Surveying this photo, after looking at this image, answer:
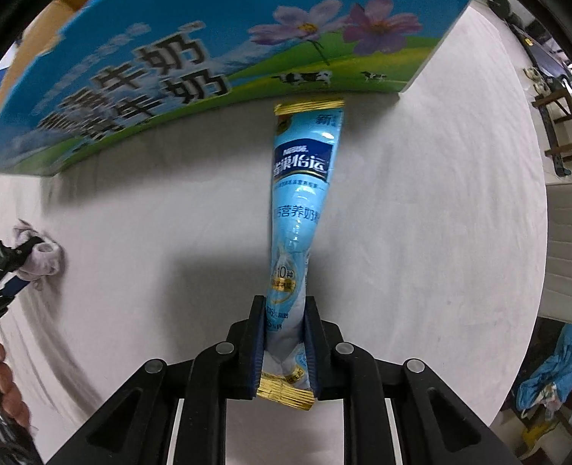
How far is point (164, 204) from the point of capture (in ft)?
0.409

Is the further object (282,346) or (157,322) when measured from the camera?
(157,322)

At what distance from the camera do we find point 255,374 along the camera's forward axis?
0.064 m

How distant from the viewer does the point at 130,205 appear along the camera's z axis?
0.127 m

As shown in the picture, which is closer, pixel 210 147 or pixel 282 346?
pixel 282 346

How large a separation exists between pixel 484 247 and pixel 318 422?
6.22 inches

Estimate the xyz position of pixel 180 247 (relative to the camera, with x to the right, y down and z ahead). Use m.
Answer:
(-0.061, 0.008, 0.124)

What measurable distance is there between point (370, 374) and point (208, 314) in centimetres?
10.0

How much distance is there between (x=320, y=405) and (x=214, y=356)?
0.096m

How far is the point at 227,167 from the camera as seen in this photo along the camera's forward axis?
0.404ft

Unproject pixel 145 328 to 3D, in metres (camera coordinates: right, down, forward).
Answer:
(-0.095, 0.064, 0.126)

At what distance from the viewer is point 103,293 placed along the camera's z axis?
12.7 cm

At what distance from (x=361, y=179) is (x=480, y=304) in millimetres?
115

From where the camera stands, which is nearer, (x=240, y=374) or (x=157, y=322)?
(x=240, y=374)

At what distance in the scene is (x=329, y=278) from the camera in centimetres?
11.7

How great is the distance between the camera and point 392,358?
11.0cm

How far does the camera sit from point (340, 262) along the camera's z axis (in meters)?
0.117

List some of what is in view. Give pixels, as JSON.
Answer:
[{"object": "blue sachet", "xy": [300, 198]}]
